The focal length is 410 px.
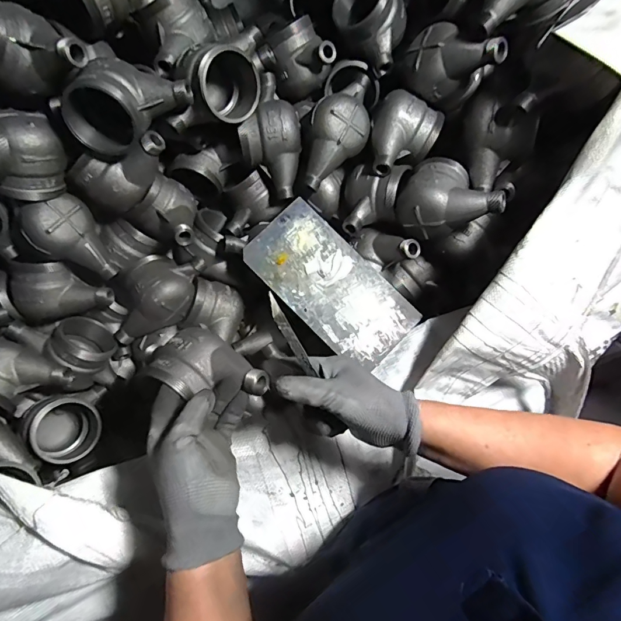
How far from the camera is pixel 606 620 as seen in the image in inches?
7.03

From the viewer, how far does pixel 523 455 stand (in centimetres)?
34.5

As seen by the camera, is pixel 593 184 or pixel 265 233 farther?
pixel 265 233

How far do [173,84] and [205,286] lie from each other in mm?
256

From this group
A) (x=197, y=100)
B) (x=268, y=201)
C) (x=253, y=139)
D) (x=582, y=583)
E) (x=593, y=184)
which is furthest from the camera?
(x=268, y=201)

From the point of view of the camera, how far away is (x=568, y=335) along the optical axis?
451 mm

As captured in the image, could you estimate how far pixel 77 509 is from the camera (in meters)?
0.366

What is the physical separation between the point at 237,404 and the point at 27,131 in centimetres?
37.5

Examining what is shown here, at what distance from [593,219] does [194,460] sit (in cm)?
45.8

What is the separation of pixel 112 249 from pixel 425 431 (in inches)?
18.39

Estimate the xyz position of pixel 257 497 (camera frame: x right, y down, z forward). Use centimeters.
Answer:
(-6.1, 21.2, 46.3)

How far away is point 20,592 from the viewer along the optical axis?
13.20 inches

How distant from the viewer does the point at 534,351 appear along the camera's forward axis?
0.465m

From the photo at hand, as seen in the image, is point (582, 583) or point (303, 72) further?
point (303, 72)

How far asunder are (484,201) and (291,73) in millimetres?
310

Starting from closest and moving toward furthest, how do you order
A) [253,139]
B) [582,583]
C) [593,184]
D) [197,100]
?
[582,583], [593,184], [197,100], [253,139]

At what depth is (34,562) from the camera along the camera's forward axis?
13.44 inches

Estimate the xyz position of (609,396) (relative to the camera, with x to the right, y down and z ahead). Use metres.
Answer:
(0.950, 0.272, 1.299)

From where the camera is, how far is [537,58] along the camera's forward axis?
42.6 cm

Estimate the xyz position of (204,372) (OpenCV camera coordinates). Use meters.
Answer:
(-0.106, 0.062, 0.410)

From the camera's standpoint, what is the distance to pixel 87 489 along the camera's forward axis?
0.400 metres

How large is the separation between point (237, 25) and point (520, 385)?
0.800m

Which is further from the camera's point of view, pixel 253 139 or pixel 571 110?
pixel 253 139
